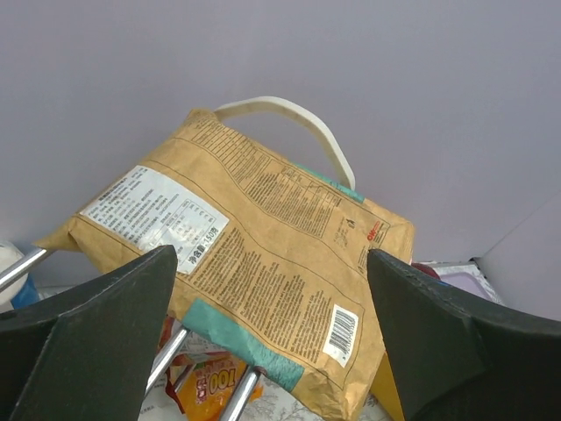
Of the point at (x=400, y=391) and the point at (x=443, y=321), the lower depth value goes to the point at (x=443, y=321).
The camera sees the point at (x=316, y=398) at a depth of 23.3cm.
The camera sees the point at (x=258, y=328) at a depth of 23.4cm.
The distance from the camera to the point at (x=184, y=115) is 41.0cm.
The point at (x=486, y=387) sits 6.6cm from the camera.
